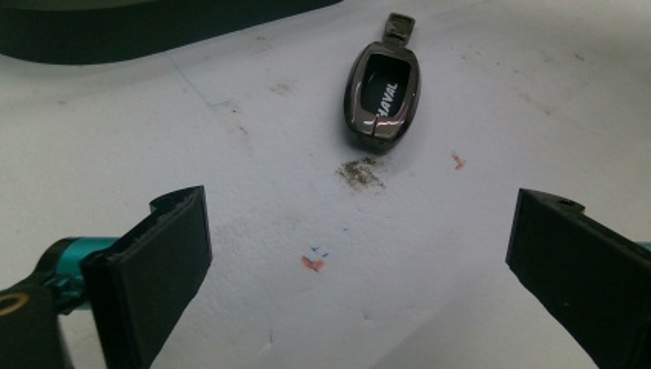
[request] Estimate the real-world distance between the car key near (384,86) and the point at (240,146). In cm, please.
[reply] roughly 9.0 cm
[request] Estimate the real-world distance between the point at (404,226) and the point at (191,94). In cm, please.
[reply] roughly 13.5 cm
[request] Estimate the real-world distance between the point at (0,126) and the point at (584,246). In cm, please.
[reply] roughly 22.7 cm
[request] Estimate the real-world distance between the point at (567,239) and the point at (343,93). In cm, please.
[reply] roughly 15.3 cm
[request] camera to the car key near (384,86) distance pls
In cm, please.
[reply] roughly 19.4 cm
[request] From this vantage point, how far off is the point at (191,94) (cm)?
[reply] roughly 18.6 cm
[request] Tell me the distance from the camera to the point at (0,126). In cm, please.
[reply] roughly 15.5 cm
